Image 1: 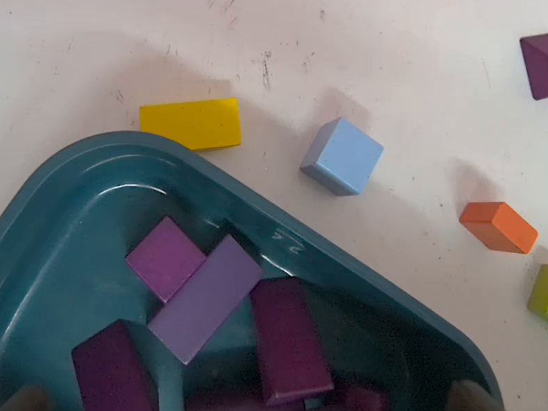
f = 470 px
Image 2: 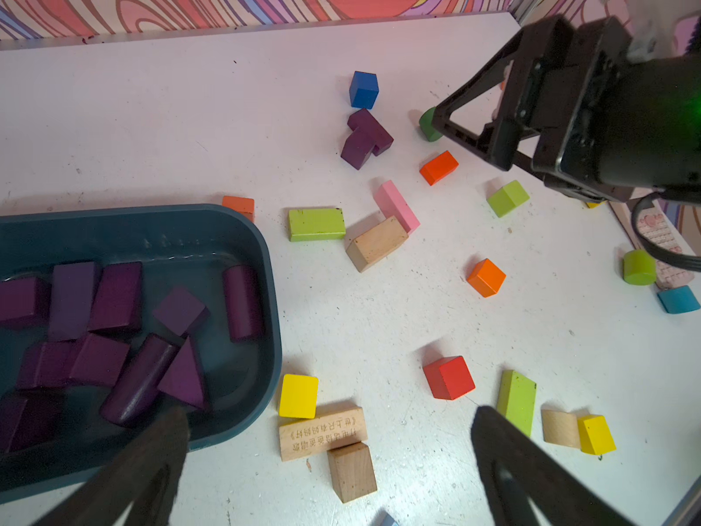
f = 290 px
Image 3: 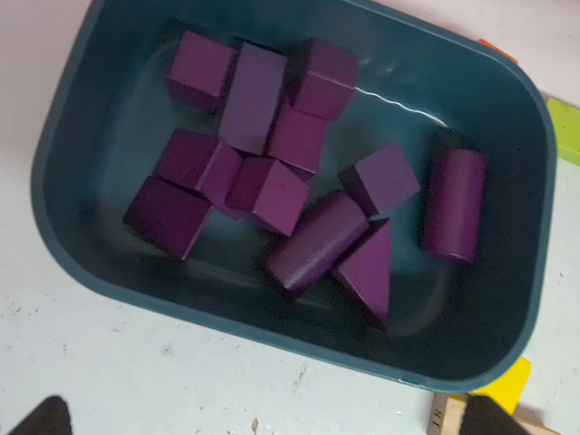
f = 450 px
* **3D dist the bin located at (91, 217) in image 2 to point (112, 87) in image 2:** 20.6 centimetres
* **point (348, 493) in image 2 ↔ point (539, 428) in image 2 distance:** 21.9 centimetres
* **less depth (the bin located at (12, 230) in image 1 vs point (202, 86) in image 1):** the bin located at (12, 230) in image 1
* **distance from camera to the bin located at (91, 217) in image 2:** 20.2 centimetres
